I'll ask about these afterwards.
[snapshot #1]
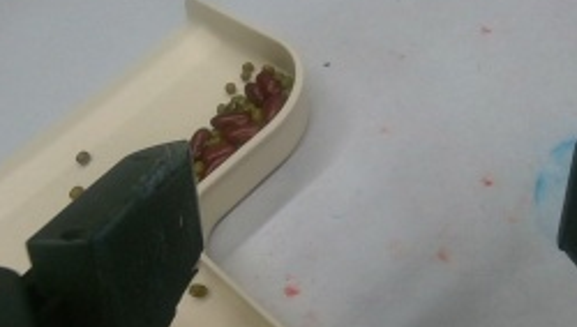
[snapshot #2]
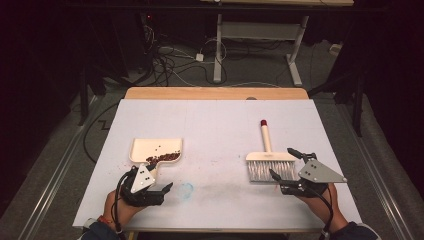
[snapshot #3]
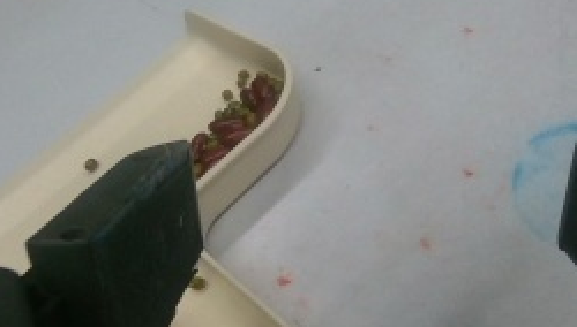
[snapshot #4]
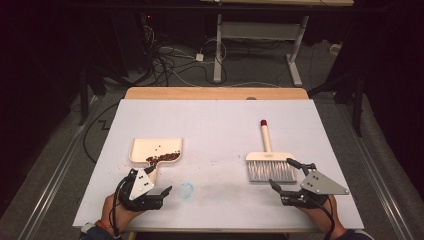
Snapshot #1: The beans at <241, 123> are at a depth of 18.9cm.
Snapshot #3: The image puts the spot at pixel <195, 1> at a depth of 28.4cm.
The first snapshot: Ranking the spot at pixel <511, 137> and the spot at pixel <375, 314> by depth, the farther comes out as the spot at pixel <511, 137>.
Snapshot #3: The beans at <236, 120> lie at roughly 20.3cm from the camera.
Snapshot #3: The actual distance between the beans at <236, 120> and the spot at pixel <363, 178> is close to 6.0cm.
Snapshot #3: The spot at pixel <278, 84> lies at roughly 21.0cm from the camera.
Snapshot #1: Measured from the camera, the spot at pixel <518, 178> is 14.8cm away.
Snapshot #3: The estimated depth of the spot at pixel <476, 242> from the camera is 14.3cm.
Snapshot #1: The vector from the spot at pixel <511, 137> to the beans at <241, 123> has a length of 9.5cm.
